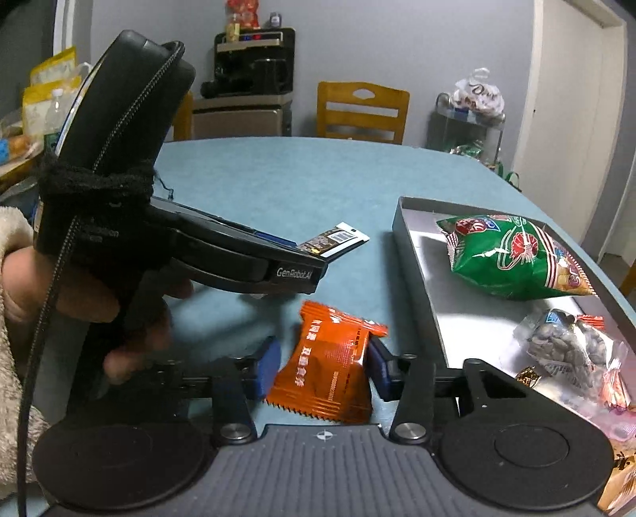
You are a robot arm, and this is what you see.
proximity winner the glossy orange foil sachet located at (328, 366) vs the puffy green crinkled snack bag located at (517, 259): The glossy orange foil sachet
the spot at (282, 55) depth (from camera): 1.12 metres
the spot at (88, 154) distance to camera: 0.06 metres
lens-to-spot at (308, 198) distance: 0.36 metres
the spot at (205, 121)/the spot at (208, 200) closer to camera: The spot at (208, 200)
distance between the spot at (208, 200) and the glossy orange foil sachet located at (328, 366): 0.30 metres
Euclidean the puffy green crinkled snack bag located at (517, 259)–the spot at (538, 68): 1.81 metres
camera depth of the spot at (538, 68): 1.05 metres
